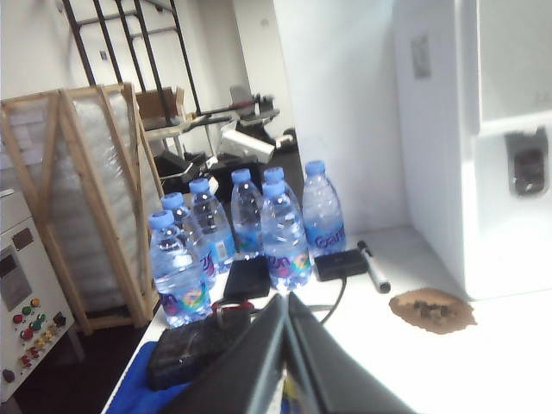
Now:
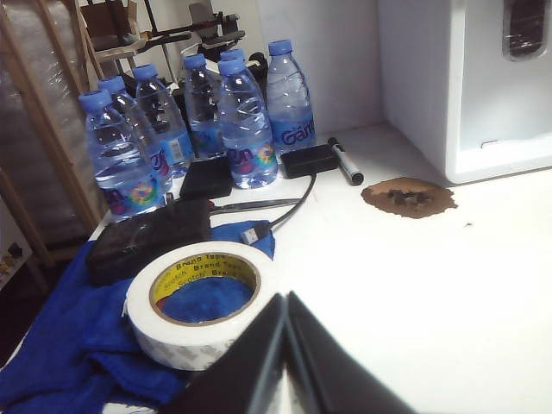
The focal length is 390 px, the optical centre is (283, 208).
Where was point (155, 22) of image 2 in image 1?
[199, 104]
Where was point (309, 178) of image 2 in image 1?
[340, 282]
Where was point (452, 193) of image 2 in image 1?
[472, 309]
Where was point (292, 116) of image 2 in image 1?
[325, 223]
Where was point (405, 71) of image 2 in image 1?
[426, 191]
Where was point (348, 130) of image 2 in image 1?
[376, 232]
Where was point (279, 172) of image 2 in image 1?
[312, 273]
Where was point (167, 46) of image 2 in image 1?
[209, 125]
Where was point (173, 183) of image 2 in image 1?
[217, 279]
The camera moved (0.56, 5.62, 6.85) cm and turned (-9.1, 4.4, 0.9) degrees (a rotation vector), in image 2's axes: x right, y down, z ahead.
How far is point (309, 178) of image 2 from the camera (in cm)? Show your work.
In image 1: (340, 282)
Lens distortion: small
With the camera's turn undone = (340, 282) rotated by (9.1, -4.4, -0.9) degrees = (310, 218)
Disparity in y = 218 − 178 = 40 px
Pixels from centre = 218 − 208 = 10 px
Depth = (focal length × move down − pixels from centre × move ahead) ÷ disparity = (390 × 5.62 − 10 × 6.85) ÷ 40 = (2191.8 − 68.5) ÷ 40 = 2123.3 ÷ 40 = 53.1 cm
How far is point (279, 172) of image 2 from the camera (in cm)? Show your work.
In image 1: (312, 273)
Lens distortion: small
With the camera's turn undone = (312, 273) rotated by (9.1, -4.4, -0.9) degrees = (282, 210)
Disparity in y = 210 − 172 = 38 px
Pixels from centre = 210 − 208 = 2 px
Depth = (focal length × move down − pixels from centre × move ahead) ÷ disparity = (390 × 5.62 − 2 × 6.85) ÷ 38 = (2191.8 − 13.7) ÷ 38 = 2178.1 ÷ 38 = 57.3 cm
